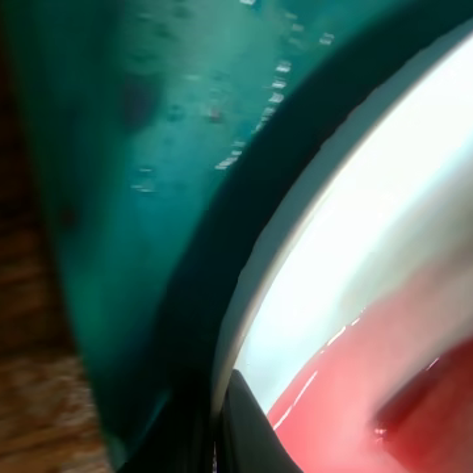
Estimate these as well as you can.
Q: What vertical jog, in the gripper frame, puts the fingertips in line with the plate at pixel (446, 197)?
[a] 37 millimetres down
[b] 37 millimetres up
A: [b]
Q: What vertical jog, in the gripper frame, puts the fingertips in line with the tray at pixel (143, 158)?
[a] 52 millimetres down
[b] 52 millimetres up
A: [b]
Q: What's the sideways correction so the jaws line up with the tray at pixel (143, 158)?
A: 11 millimetres to the left
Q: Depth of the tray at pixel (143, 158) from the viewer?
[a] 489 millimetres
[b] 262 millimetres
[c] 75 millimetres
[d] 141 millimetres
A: [c]
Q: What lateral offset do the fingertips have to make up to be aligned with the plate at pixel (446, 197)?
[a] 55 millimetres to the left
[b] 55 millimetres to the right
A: [b]
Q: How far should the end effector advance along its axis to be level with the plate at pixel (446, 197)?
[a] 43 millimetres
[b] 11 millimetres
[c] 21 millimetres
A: [c]
